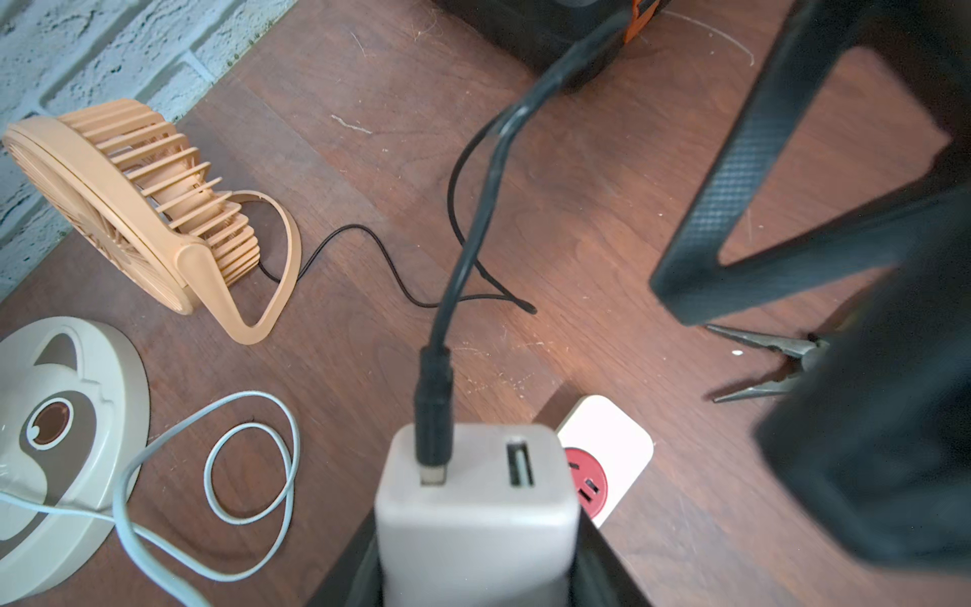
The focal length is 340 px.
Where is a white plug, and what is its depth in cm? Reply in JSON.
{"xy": [477, 538], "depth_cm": 6.4}
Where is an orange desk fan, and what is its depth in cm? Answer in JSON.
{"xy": [109, 161], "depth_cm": 18.5}
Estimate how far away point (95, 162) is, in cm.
18.2
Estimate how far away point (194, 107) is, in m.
0.38
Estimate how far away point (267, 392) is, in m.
0.28
